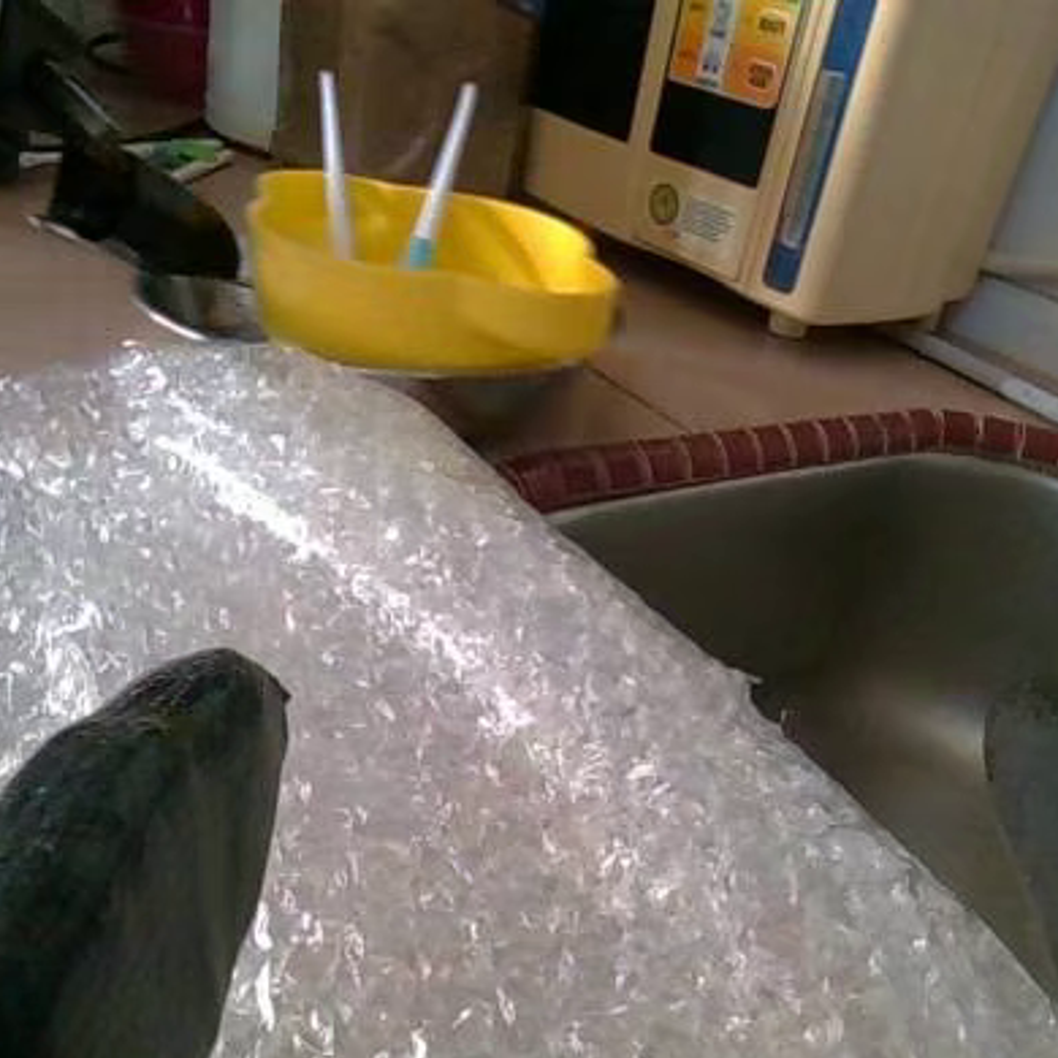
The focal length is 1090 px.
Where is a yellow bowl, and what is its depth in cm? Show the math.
Pixel: (519, 297)
Edge pixels: (254, 256), (613, 311)
Span in the image = √((613 - 254)² + (311 - 256)²) = 363 px
Physical span ≈ 11.2 cm
Distance = focal length × physical span / span in the image = 1090 × 11.2 / 363 = 33.6 cm
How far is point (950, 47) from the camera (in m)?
0.445
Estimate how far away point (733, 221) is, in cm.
49.7
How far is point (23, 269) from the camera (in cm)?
42.8
